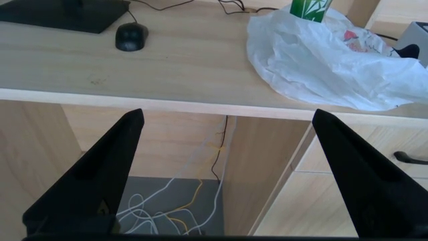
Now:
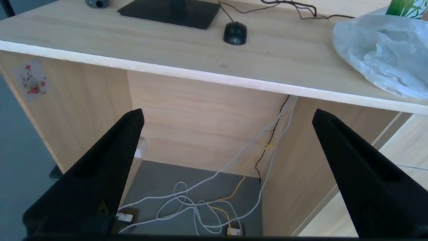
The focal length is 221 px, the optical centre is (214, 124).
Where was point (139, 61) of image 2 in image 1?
out of view
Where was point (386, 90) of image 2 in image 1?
[291, 98]
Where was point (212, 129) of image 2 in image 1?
[160, 136]
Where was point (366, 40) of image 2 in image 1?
[269, 41]
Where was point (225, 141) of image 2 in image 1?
[176, 147]
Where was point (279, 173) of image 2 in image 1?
[231, 176]
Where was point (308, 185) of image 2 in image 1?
[251, 192]
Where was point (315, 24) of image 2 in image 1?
[242, 19]
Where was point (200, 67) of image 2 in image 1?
[64, 86]
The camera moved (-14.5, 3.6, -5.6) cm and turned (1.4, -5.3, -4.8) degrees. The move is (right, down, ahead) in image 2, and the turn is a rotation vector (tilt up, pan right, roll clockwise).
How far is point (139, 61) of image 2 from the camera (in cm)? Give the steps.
Match in image 1: out of view, so can't triangulate
Depth by eye ~ 35.6 cm
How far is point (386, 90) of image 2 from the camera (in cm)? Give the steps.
Match in image 1: (291, 98)
Lens distortion: small
With the camera's turn undone = (291, 98) rotated by (-1.4, 5.3, 4.8) degrees = (316, 110)
Disparity in x = 316 - 386 = -70 px
Pixels from centre = 316 - 214 = 102 px
Depth = (focal length * move right - pixels from centre * move ahead) / disparity = (221 * (-14.5) - 102 * (-5.6)) / (-70) = (-3204.5 - (-571.2)) / (-70) = -2633.3 / (-70) = 37.6 cm
